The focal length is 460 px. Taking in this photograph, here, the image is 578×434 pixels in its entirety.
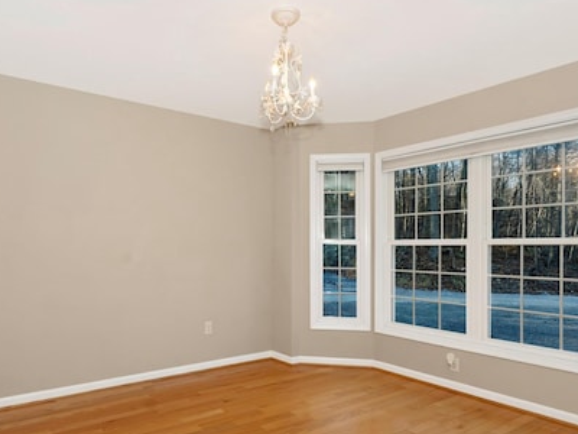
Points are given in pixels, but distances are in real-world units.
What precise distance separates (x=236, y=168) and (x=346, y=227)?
135 centimetres

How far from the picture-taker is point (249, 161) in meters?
5.12

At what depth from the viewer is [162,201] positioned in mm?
4442

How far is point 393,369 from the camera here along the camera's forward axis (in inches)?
180

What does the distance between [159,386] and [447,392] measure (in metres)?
2.53

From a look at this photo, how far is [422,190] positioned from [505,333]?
4.90ft

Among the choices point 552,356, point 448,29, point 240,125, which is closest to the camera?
point 448,29

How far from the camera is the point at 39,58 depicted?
3.31 metres

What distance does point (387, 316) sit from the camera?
186 inches

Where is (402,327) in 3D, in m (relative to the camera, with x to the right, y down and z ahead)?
(1.11, 1.10, 4.59)

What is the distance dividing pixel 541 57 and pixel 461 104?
84 centimetres

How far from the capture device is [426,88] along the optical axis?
4023 millimetres

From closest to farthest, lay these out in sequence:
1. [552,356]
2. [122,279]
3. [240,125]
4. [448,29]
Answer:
[448,29] → [552,356] → [122,279] → [240,125]

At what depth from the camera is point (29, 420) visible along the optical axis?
3.22m

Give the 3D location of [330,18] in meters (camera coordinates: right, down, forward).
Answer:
(0.24, -1.17, 2.78)

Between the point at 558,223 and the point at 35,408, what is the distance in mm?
4282

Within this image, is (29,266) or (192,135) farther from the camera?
(192,135)

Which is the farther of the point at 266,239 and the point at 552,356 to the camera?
the point at 266,239

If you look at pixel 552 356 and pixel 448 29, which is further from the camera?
pixel 552 356

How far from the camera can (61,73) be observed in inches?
141

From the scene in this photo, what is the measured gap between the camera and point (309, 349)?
4926 millimetres

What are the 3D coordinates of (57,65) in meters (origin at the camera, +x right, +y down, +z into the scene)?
(-1.75, -1.13, 3.44)

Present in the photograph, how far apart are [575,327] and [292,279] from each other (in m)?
2.57
